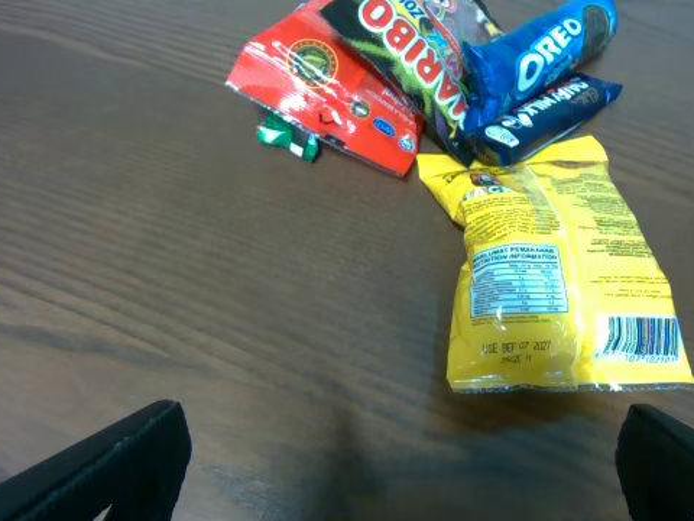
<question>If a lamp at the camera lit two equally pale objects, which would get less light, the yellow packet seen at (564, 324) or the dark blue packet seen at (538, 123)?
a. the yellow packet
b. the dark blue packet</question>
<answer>b</answer>
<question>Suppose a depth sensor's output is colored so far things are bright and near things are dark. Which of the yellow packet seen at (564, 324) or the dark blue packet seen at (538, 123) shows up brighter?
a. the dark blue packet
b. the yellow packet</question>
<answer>a</answer>
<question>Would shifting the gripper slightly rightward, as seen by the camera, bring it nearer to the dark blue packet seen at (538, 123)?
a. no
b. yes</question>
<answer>b</answer>
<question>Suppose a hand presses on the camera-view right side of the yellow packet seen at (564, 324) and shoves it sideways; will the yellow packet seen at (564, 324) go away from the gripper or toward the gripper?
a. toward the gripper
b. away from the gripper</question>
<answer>a</answer>
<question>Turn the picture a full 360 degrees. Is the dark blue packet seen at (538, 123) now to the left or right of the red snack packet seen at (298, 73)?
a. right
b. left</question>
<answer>a</answer>
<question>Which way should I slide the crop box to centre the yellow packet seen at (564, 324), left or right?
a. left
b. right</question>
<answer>b</answer>
